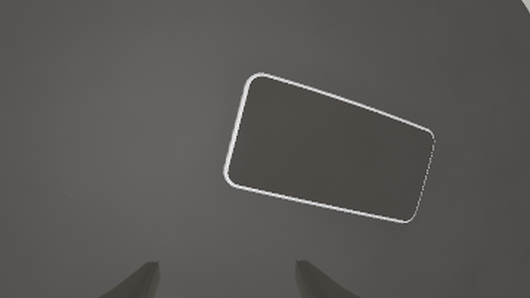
Determine how far the end effector tips are from the phone seen at (327, 151). [cm]
Answer:
9.6 centimetres
What's the lateral misalignment of point (518, 80) relative to the jaws (cm)?
Answer:
right: 27.9 centimetres
Tell me whether point (529, 222) sits left of the fingers.
Answer:
nope
How far in the gripper's pointing direction does point (529, 222) lie beyond the fingertips (cm)?
Answer:
7.8 centimetres
how about point (518, 80), up or down from the gripper axis in the gripper cam?
Answer:
up
